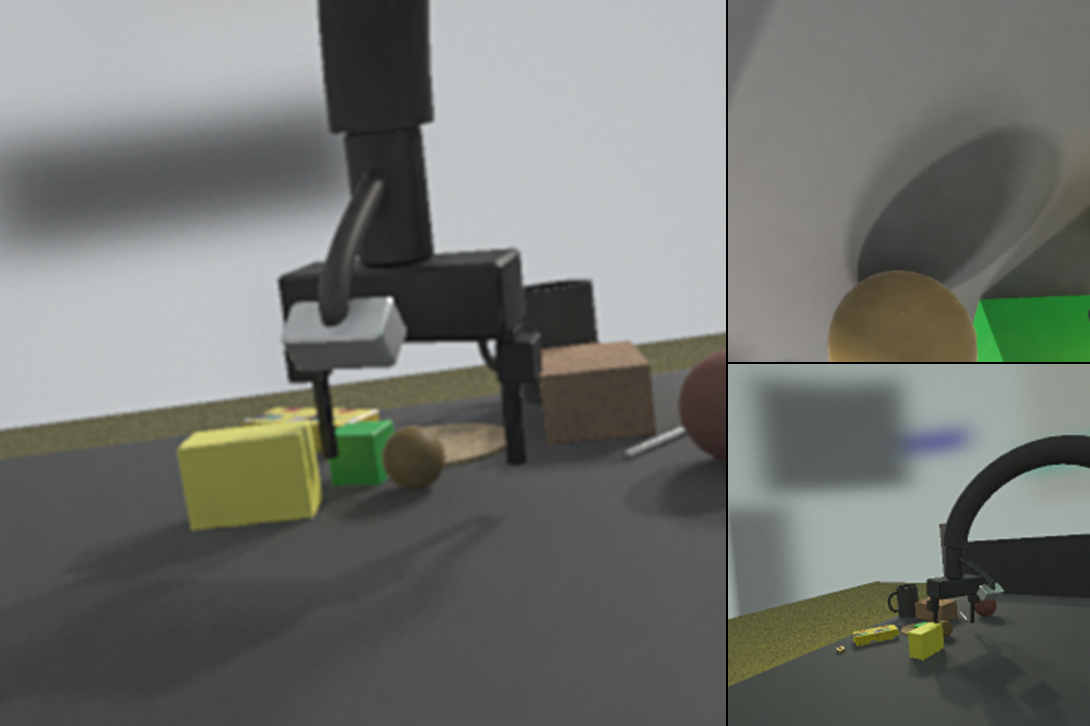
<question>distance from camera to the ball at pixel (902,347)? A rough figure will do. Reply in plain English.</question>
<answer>13 cm, roughly.</answer>
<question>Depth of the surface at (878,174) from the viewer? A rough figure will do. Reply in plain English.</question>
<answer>About 14 cm from the camera.</answer>
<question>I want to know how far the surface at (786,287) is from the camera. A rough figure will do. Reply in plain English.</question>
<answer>Its depth is about 15 cm.</answer>
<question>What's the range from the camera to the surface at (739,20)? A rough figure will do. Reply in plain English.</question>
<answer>Close to 11 cm.</answer>
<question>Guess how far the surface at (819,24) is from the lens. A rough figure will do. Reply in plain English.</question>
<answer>It's about 11 cm away.</answer>
